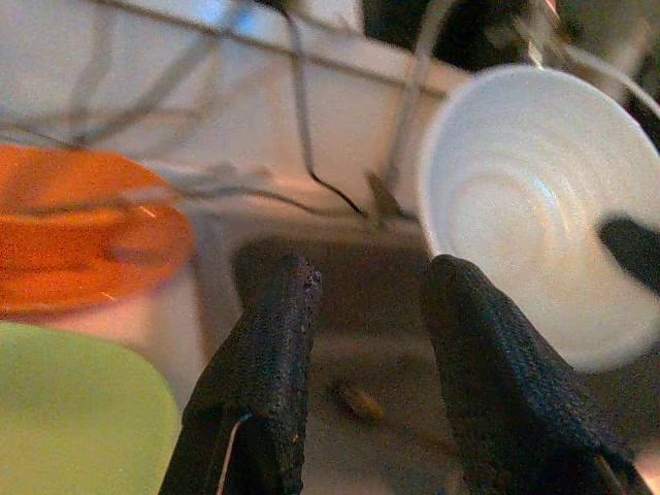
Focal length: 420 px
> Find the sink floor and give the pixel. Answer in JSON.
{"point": [357, 400]}
